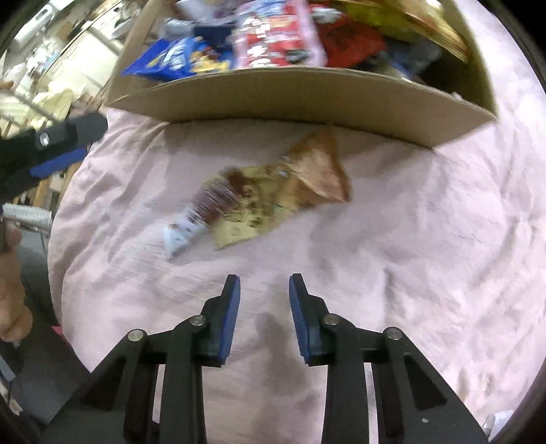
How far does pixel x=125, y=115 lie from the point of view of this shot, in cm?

22.9cm

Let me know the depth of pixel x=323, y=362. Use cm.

6.3cm

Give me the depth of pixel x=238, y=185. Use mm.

151mm

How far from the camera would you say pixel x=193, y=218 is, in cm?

16.2cm

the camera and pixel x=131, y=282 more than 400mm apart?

no

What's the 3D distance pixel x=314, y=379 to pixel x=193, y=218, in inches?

5.9in

